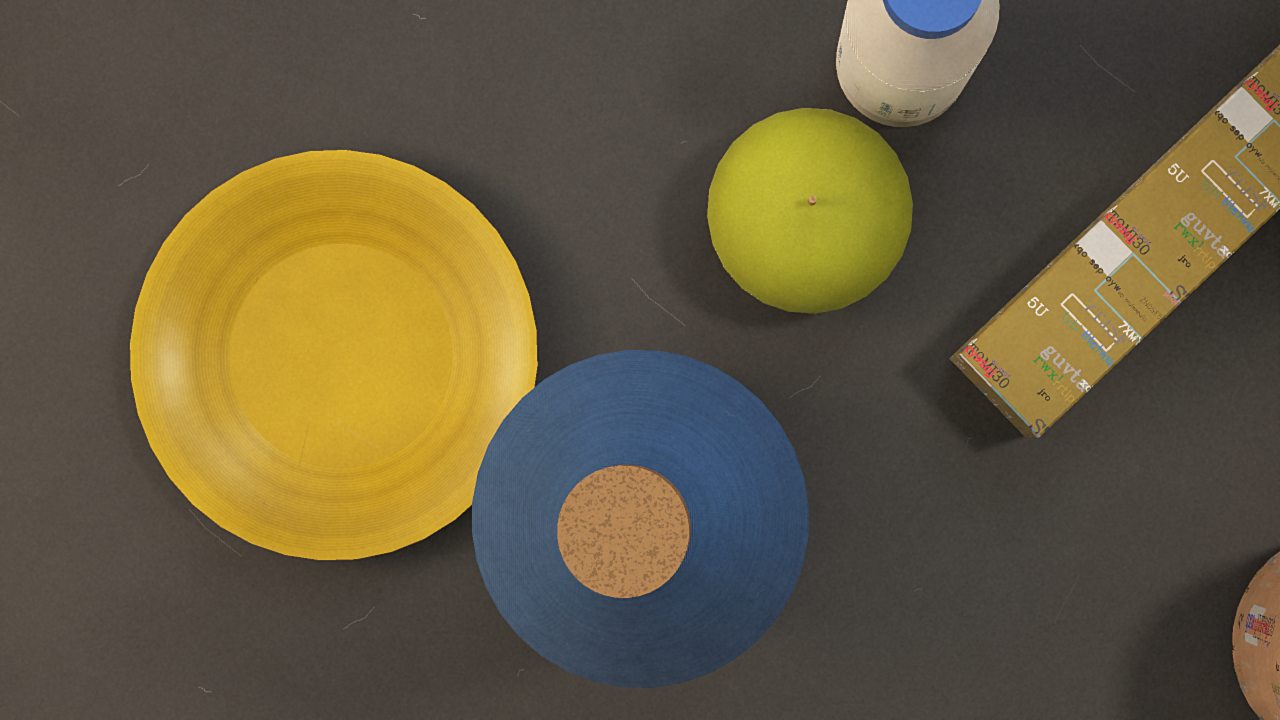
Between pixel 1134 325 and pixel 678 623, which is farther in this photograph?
pixel 1134 325

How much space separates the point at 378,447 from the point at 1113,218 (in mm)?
271

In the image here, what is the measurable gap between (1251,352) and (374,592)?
1.067 feet

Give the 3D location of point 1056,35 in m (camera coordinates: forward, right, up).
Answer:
(0.840, 0.149, 0.116)

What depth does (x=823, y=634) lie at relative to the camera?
83.8 centimetres

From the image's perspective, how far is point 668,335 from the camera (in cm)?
84.4

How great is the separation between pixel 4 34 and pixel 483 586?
268 mm

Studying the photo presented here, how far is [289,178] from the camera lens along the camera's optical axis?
834mm

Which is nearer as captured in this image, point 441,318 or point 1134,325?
point 1134,325

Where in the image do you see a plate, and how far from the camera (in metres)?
(330, 353), 0.845 metres

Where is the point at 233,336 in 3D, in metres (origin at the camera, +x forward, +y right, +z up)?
(0.847, -0.147, 0.008)

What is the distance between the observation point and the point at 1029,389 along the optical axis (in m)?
0.794

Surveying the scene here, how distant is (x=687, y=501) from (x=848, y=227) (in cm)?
24.7

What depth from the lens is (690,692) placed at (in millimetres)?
840

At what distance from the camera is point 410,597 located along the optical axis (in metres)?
0.845

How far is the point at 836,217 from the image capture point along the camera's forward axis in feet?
2.552

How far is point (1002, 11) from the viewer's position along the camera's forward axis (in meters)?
0.841

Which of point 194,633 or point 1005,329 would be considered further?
point 194,633
